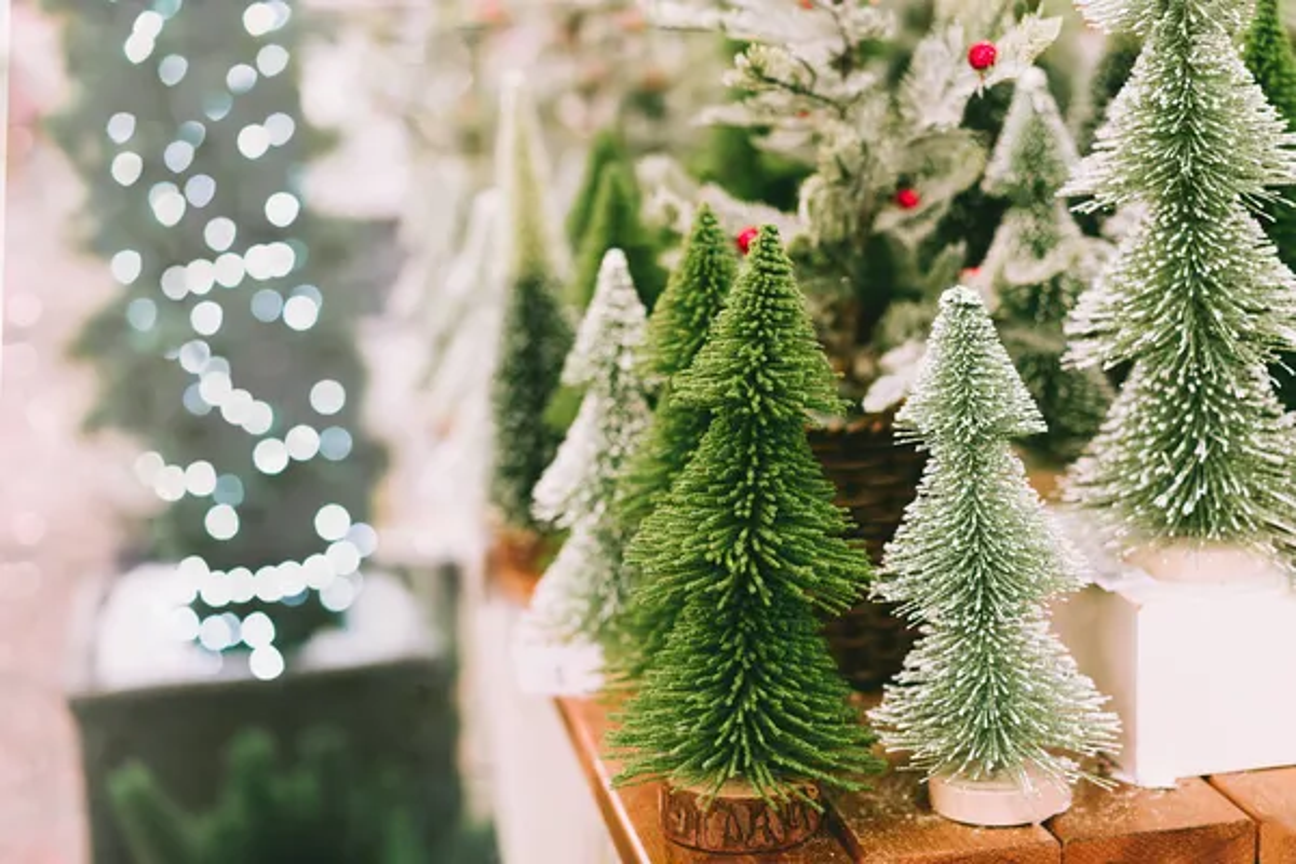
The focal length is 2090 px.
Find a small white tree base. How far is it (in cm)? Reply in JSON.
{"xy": [1202, 564], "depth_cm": 85.6}
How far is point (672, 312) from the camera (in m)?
0.88
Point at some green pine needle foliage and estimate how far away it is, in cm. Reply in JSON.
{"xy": [750, 569], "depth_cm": 80.9}
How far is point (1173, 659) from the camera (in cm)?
85.7
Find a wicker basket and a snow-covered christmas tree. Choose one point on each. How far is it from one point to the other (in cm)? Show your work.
Wicker basket: at (875, 521), depth ~ 94.4 cm
Snow-covered christmas tree: at (983, 582), depth ~ 80.8 cm
Difference in the image plane ~ 3.2 cm
Depth difference = 94.4 - 80.8 = 13.6 cm
Total distance = sqrt(difference in the image plane**2 + depth difference**2) = sqrt(3.2**2 + 13.6**2) = 14.0 cm
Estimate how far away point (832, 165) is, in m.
0.94
